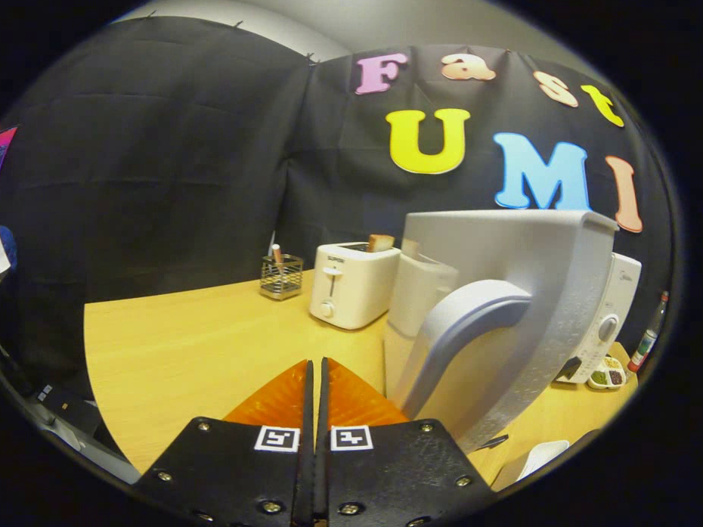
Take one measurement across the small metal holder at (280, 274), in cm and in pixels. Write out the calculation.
Physical span: about 10.1 cm
Edges: (261, 275), (301, 278)
Span in pixels = sqrt((301 - 261)^2 + (278 - 275)^2) = 40 px
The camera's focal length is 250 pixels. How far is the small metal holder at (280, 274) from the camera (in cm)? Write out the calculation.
Distance from the camera = focal length * physical span / span in pixels = 250 * 10.1 / 40 = 63.1 cm
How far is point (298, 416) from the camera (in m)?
0.082
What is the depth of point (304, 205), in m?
1.000
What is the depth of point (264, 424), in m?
0.075
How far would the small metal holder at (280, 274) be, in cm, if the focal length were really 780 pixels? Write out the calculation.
Distance from the camera = focal length * physical span / span in pixels = 780 * 10.1 / 40 = 196.9 cm
